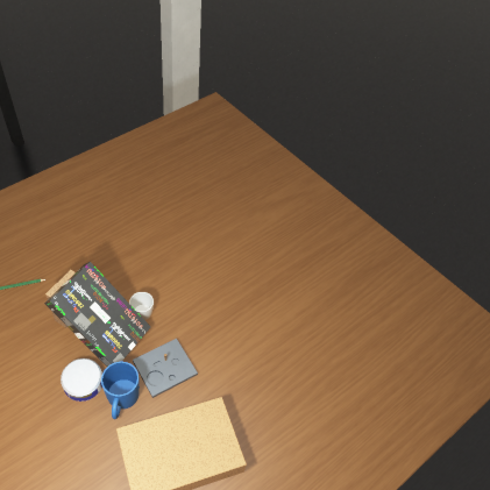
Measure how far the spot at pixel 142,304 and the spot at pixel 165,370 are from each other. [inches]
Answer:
7.1 inches
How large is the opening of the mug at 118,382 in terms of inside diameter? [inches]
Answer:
2.7 inches
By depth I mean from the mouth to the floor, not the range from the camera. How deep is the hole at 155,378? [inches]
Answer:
0.3 inches
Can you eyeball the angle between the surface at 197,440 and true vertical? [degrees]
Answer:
90 degrees
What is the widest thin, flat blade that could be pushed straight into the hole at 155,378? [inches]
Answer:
1.4 inches
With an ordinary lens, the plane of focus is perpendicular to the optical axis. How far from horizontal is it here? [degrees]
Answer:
39 degrees
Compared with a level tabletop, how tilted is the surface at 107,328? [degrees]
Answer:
38 degrees
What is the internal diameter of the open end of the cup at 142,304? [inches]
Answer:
2.0 inches
